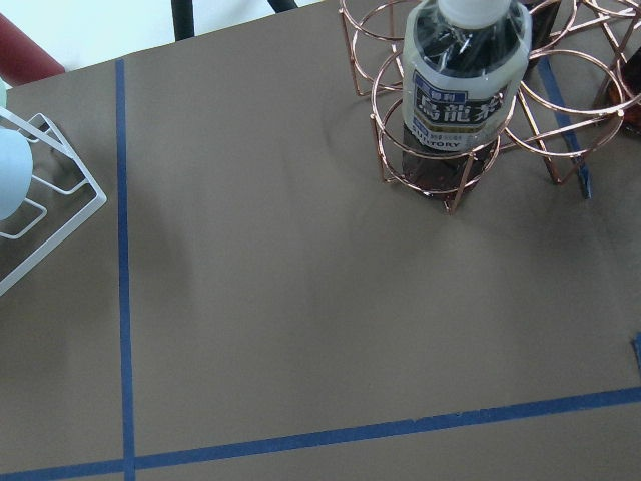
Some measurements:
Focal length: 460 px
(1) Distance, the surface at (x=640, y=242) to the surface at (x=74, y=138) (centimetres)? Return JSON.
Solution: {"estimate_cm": 52}
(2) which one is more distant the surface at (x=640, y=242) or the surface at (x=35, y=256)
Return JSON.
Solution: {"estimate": "surface at (x=35, y=256)"}
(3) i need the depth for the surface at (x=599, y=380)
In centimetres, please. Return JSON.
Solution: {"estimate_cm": 33}
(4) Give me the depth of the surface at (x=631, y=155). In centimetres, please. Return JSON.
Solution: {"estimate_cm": 37}
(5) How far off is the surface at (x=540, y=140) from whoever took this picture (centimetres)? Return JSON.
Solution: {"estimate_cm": 38}
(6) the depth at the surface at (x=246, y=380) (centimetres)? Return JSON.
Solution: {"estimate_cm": 38}
